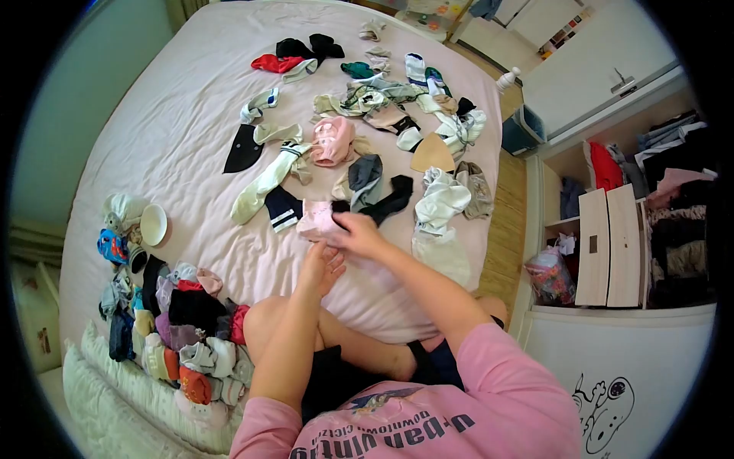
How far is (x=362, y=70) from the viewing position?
60.3 cm

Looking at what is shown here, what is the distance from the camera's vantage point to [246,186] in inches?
19.83

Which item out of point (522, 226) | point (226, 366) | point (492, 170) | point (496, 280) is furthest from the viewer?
point (522, 226)

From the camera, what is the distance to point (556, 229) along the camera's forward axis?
105.5 centimetres

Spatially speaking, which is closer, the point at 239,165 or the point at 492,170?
the point at 239,165

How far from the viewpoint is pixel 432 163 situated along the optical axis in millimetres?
599

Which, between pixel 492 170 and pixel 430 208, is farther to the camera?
pixel 492 170

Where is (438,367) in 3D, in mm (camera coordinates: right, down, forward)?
(171, 309, 473)

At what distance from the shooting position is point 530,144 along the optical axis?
105.6 cm

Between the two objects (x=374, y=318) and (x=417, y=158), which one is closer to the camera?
(x=374, y=318)

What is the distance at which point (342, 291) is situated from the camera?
0.53 meters

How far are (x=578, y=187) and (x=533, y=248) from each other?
67.7cm

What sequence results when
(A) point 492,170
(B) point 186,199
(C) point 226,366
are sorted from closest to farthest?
(C) point 226,366 → (B) point 186,199 → (A) point 492,170

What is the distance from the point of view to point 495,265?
103.7cm

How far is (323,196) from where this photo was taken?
55.9 centimetres

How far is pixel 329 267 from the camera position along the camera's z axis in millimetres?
491

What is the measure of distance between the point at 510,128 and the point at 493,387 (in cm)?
139.3

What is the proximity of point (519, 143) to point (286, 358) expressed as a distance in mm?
1462

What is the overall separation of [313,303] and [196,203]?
397 mm

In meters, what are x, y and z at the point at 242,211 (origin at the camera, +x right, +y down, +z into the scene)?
(-0.282, -0.059, 0.483)

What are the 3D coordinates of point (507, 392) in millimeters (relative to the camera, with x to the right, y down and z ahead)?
(150, 164, 173)

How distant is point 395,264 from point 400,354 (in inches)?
10.09

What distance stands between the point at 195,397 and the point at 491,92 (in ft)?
4.23
